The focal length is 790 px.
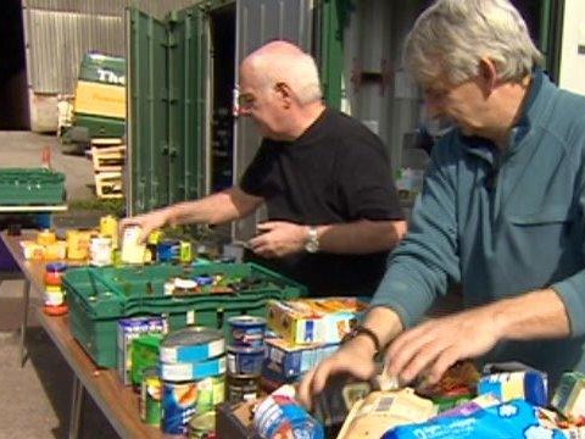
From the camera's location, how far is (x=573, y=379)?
130 cm

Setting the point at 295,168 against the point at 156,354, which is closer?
the point at 156,354

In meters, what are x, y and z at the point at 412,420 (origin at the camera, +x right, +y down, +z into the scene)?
(0.18, 0.30, 1.20)

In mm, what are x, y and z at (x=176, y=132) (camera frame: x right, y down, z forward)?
(-1338, -1002, 9070)

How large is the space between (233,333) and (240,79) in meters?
1.03

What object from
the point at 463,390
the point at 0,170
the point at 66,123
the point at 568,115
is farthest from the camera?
the point at 66,123

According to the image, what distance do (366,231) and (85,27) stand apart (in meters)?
21.3

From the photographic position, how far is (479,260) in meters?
1.76

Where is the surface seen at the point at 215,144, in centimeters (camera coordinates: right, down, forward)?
(-81, -78, 821)

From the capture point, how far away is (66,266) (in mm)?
3390

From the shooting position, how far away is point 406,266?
5.81 ft

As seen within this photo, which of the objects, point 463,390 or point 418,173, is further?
point 418,173

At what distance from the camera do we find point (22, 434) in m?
4.25

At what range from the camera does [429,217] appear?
1.83 meters

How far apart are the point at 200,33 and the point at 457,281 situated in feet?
22.3

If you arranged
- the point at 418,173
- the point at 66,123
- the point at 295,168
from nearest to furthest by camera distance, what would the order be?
the point at 295,168
the point at 418,173
the point at 66,123

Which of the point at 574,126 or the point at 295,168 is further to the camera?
the point at 295,168

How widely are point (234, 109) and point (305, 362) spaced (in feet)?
17.4

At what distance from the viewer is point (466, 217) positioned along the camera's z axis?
179 cm

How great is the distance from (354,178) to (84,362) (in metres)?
1.06

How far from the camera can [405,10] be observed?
4887 mm

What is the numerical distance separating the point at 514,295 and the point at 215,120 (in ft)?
22.0

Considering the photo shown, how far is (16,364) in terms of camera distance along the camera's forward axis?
534 centimetres
